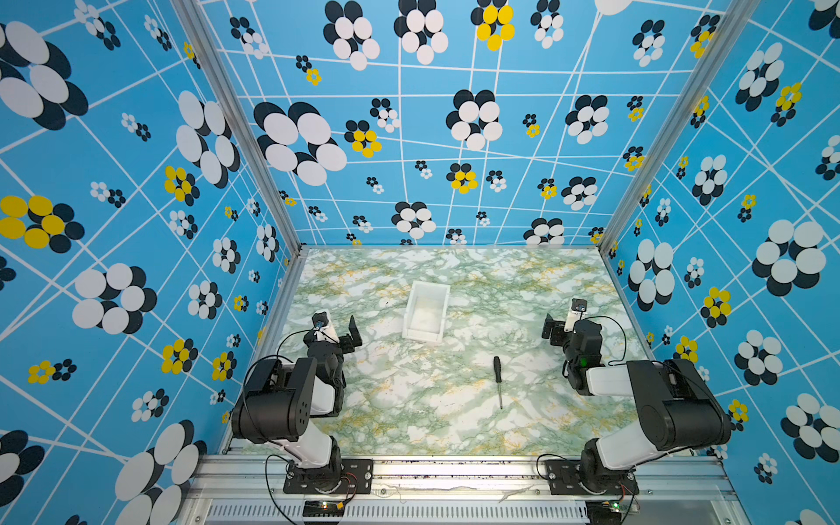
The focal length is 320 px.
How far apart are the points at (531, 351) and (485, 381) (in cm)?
17.4
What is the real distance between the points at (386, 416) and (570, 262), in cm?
82.4
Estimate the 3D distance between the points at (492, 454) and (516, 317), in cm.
41.1
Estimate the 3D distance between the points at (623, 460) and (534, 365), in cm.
36.4
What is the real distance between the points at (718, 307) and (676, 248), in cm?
20.3
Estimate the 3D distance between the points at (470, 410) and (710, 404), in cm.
51.8
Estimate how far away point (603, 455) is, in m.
0.636
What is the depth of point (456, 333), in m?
0.997
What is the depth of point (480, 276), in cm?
113.7
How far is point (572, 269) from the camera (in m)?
1.155
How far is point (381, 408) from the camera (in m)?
0.854
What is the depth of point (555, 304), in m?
1.065
